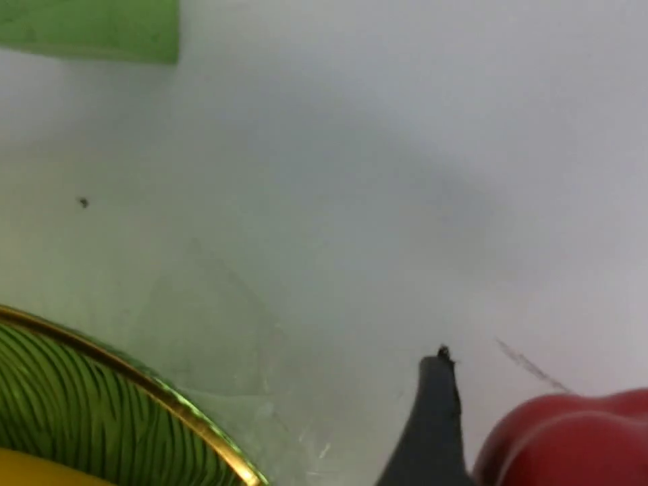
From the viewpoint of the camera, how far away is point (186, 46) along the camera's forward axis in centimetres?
16.0

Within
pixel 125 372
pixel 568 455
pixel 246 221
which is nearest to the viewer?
pixel 568 455

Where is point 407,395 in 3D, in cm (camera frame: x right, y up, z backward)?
(2.3, -4.2, -16.7)

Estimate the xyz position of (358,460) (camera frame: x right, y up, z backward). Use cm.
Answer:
(1.0, -6.2, -17.4)

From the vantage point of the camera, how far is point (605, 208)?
5.82 inches

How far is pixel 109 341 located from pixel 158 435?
0.030 m

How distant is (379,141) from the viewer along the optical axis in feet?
0.510

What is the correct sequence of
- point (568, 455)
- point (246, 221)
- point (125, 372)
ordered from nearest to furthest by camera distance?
point (568, 455), point (125, 372), point (246, 221)

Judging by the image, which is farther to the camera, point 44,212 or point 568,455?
point 44,212

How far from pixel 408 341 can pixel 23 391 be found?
111mm

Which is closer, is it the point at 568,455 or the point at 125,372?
the point at 568,455

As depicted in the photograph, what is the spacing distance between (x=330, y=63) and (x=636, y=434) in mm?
109

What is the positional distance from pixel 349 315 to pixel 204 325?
4.1cm

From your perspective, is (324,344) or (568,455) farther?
(324,344)

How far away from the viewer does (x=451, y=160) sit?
153 mm

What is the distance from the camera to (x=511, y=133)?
0.149 meters

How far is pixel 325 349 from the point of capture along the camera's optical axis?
169mm

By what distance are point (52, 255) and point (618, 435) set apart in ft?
0.502

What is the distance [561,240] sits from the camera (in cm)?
15.2

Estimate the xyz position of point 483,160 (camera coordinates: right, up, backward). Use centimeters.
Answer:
(4.0, 2.1, -15.1)

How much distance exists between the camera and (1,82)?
0.171 metres

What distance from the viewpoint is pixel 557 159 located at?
0.148 m
